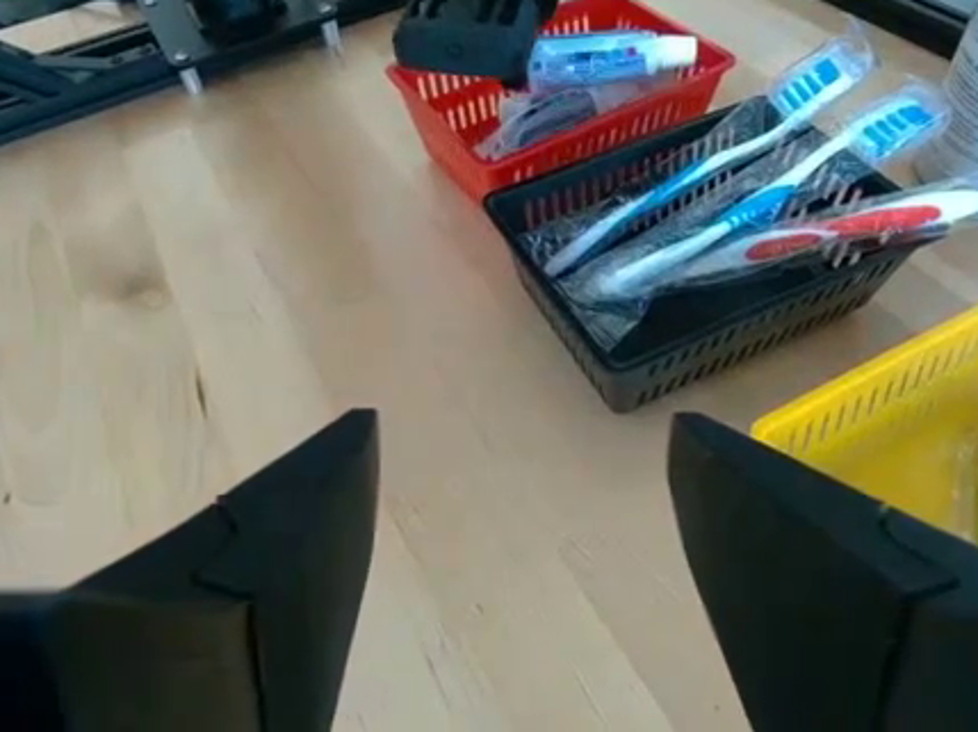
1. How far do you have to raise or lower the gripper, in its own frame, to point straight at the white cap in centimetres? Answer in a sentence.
Relative to where the jaws point in the wrist view, the white cap is 5.2 cm up.
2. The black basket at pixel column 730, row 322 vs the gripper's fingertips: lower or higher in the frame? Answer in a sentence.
The black basket at pixel column 730, row 322 is higher in the frame.
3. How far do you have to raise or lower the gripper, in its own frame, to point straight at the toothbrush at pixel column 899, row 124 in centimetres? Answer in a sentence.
Relative to where the jaws point in the wrist view, the toothbrush at pixel column 899, row 124 is 2.4 cm up.
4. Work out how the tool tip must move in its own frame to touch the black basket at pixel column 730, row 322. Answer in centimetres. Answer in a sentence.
The fingertips will meet the black basket at pixel column 730, row 322 after a gripper-frame move of 8.7 cm to the right, 4.0 cm down and 15.5 cm forward.
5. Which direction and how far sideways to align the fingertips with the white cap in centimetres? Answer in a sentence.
The left-right offset of the white cap with respect to the end effector is 9.6 cm to the right.
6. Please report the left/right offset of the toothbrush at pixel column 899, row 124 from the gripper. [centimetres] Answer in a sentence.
The lateral move that lines the hand up with the toothbrush at pixel column 899, row 124 is 17.4 cm to the right.
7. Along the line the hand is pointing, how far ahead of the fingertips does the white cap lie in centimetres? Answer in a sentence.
The forward offset of the white cap from the gripper's fingertips along the approach axis is 29.7 cm.
